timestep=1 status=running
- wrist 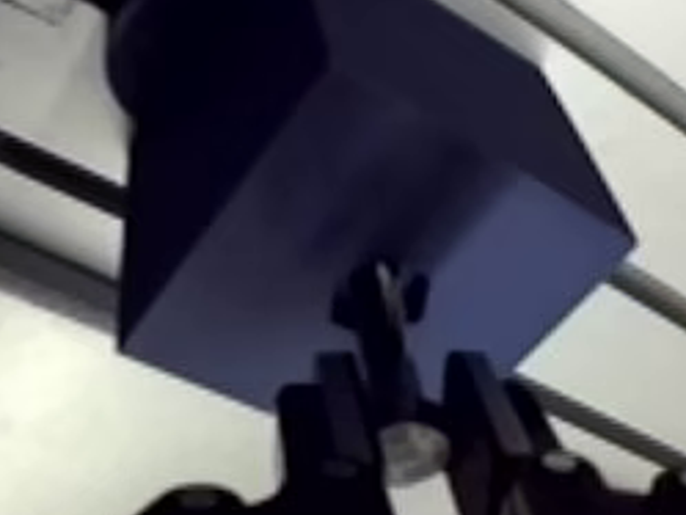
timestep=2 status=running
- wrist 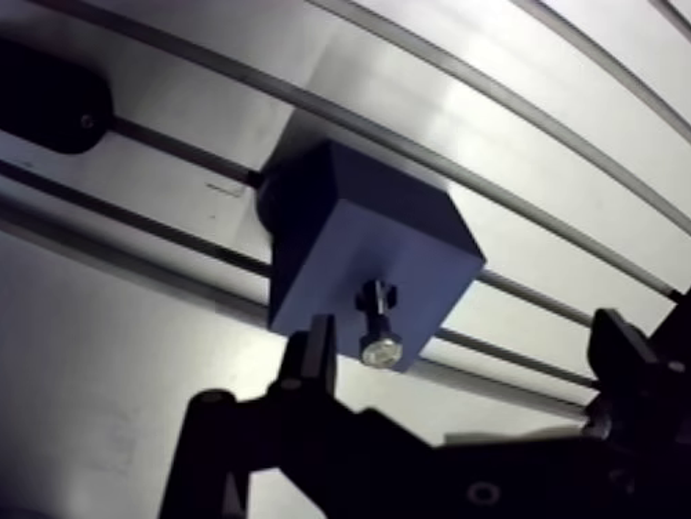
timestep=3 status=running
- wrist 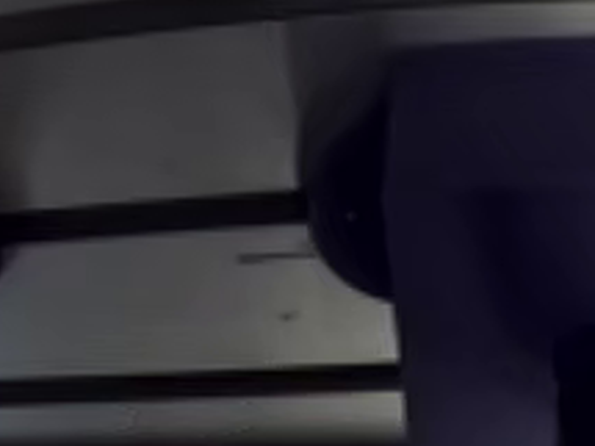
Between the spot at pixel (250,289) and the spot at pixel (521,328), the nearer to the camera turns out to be the spot at pixel (521,328).
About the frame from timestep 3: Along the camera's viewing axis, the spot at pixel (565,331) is 17 cm out.
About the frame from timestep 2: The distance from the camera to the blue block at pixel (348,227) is 22 cm.
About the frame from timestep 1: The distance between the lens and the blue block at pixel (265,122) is 18 cm.
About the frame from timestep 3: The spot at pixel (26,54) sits 24 cm from the camera.
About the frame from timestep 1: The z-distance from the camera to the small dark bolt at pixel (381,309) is 19 cm.
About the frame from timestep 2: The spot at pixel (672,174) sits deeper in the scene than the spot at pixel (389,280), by 6 cm.
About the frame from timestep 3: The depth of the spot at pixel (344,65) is 23 cm.
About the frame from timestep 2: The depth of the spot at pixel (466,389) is 36 cm.
